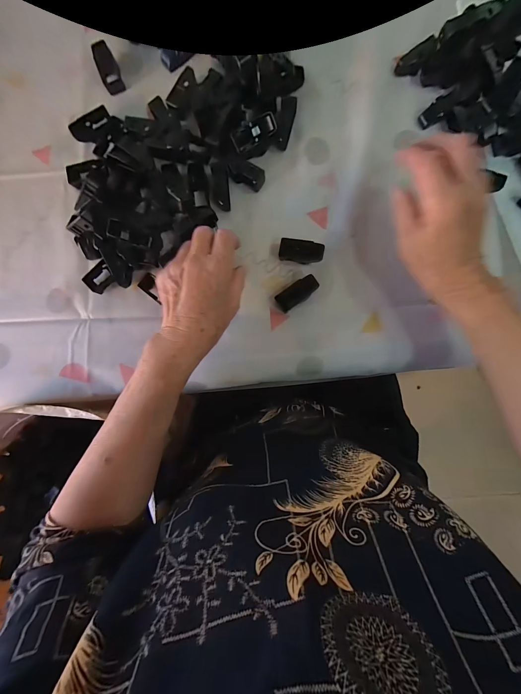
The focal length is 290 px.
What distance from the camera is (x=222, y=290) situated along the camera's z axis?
0.939 feet

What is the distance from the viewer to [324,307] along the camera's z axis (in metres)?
0.36

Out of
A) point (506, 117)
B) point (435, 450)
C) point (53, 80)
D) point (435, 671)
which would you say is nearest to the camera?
point (435, 671)

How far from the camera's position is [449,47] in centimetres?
32.0

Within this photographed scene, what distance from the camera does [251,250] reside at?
0.35 metres

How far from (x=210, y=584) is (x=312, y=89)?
48.6cm

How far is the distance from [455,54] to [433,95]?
4.2 centimetres

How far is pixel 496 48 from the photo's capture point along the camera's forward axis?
315 mm

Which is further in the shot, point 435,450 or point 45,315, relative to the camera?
point 435,450

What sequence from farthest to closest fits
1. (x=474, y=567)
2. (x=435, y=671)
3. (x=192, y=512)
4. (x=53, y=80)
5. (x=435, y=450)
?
(x=435, y=450) > (x=53, y=80) > (x=192, y=512) > (x=474, y=567) > (x=435, y=671)

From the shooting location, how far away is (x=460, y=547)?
0.20 metres

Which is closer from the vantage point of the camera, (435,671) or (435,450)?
(435,671)

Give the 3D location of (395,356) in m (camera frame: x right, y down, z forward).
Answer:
(0.159, 0.011, 0.342)

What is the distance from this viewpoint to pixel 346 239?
33.9cm

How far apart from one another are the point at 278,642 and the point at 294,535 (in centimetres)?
7.2

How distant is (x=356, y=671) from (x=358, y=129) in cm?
45.4

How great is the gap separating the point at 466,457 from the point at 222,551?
0.66m

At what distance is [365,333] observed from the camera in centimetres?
34.8

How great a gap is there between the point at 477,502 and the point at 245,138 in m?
0.79

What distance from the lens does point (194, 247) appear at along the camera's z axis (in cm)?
29.2

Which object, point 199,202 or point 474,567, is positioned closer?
point 474,567

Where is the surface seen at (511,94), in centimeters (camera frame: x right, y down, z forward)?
(27.3, -27.5, 31.6)

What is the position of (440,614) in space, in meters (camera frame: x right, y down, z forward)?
(0.108, 0.161, 0.175)
